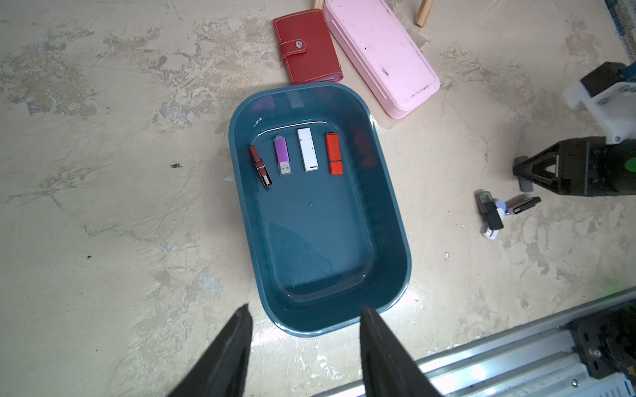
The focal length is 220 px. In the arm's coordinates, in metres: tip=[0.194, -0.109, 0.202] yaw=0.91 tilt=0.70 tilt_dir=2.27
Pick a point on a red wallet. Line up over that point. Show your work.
Red wallet: at (305, 46)
Spot straight below the gripper: (284, 270)
Gap right in the picture ≈ 0.023 m
Gap up in the picture ≈ 0.286 m
Picture right, in the arm's axes = (cos(yaw), sin(yaw)) = (cos(0.91), sin(0.91)) = (0.614, 0.790)
Picture up, in the arm's axes = (-sin(yaw), cos(yaw)) = (-0.790, 0.614)
Move = gap right × picture right + gap up × picture up = 0.023 × (0.614, 0.790) + 0.286 × (-0.790, 0.614) = (-0.212, 0.194) m
Goal = tip + move = (0.194, -0.109) + (-0.212, 0.194) = (-0.018, 0.085) m
Length of the move = √((-0.212)² + 0.194²) = 0.287 m
Lined up before moving (within 0.02 m)? 0.287 ≥ 0.02, so no
